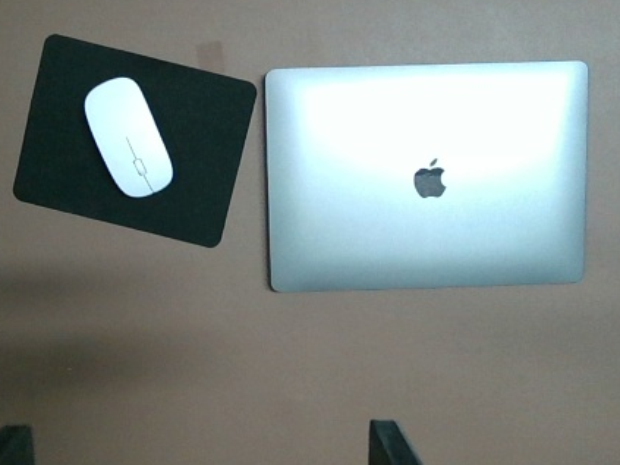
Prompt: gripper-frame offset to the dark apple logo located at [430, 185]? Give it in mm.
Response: Right: 190 mm / up: 62 mm / forward: 381 mm.

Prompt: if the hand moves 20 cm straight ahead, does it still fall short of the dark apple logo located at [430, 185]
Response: Yes.

